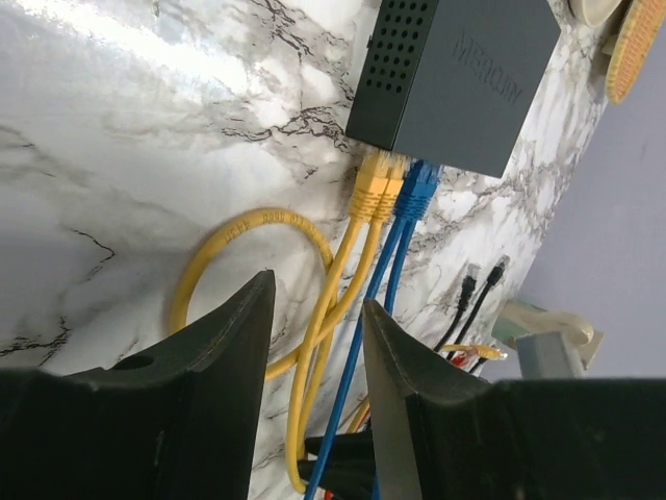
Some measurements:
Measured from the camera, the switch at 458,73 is 6.9 in away.
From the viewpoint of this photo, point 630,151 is 25.0 in away.
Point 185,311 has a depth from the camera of 5.8 in.
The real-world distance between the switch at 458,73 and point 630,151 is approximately 24.5 in.
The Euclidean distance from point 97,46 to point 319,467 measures 9.2 in.
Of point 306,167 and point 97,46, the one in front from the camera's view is point 97,46.
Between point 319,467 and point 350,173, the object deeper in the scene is point 319,467.
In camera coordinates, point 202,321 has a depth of 4.2 in.
